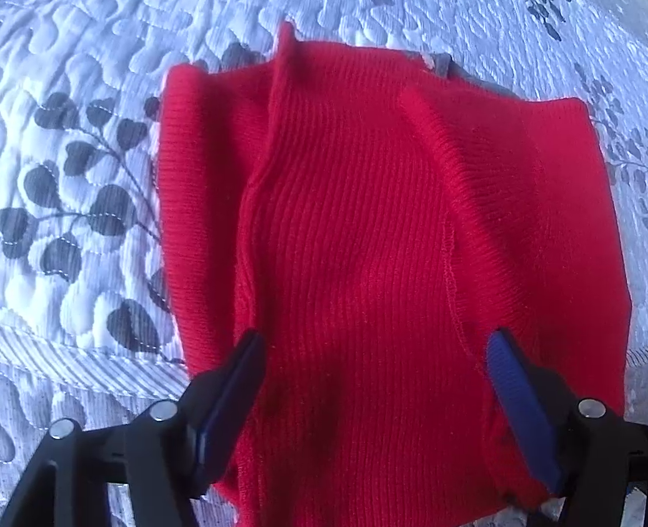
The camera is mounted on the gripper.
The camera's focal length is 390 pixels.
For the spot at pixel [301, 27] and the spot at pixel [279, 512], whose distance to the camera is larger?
The spot at pixel [301, 27], by depth.
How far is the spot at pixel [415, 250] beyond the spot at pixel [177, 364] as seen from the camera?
Approximately 0.025 metres.
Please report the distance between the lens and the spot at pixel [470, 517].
It's about 0.162 metres away.
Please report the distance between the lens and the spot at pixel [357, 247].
0.164 metres from the camera.
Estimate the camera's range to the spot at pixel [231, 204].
Approximately 0.150 metres.
